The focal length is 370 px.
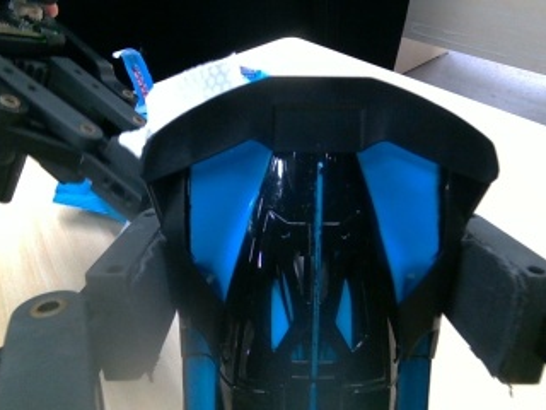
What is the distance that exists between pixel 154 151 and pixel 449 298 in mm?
69

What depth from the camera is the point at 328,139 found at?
67mm

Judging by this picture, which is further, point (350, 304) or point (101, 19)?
point (101, 19)

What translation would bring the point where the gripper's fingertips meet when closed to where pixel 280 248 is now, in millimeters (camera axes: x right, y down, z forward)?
(-7, 2, -41)

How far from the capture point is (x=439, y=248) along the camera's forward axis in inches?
2.93

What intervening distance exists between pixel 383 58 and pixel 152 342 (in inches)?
58.51

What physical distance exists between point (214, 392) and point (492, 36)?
1798mm

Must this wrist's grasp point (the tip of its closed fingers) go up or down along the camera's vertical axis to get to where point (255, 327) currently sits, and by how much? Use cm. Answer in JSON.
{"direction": "down", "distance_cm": 1.8}

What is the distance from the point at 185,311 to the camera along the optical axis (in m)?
0.075

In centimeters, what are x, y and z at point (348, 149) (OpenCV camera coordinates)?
(1.4, -1.0, 6.7)

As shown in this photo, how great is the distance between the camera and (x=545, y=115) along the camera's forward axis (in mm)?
1493

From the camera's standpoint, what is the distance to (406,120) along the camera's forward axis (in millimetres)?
65

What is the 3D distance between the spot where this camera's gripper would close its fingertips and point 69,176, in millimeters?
77

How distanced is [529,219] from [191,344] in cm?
30.2

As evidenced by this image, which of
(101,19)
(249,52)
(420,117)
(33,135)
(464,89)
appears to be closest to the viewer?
(420,117)

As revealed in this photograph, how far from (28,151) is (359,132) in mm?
102

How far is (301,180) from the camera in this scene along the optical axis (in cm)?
6.9

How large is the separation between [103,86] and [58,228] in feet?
0.731

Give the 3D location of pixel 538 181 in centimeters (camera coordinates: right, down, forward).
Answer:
(22.7, -2.0, 31.7)

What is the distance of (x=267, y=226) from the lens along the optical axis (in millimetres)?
72

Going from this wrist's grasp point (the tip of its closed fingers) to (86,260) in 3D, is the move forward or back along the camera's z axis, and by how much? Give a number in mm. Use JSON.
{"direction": "forward", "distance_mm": 185}

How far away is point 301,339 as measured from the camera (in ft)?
0.242

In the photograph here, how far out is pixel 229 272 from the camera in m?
0.072

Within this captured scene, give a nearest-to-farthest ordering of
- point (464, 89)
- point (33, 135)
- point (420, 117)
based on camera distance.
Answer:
point (420, 117)
point (33, 135)
point (464, 89)

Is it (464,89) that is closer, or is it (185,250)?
(185,250)

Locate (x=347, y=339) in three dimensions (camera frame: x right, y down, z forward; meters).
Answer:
(0.015, 0.027, 0.074)

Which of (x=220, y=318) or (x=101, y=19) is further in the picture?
(x=101, y=19)
